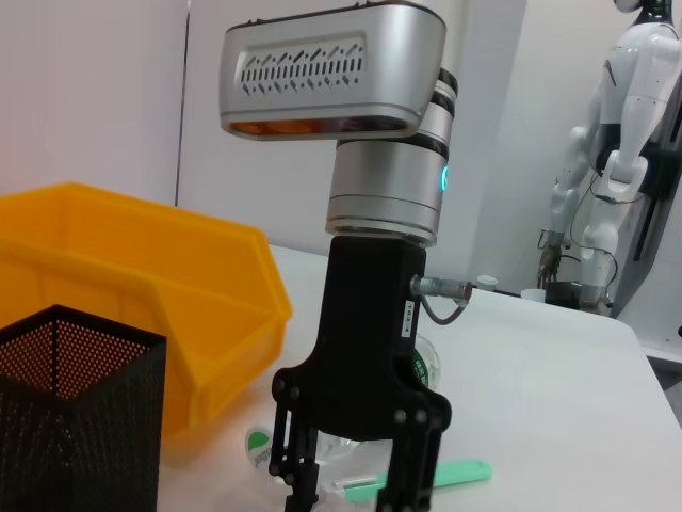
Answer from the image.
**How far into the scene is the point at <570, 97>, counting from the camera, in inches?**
95.7 in

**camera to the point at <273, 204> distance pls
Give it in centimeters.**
86.7 cm

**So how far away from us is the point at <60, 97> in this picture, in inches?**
23.9 in

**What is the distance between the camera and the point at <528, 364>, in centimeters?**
62.8 cm

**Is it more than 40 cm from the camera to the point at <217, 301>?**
Yes

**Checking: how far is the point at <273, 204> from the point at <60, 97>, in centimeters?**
32.2 cm

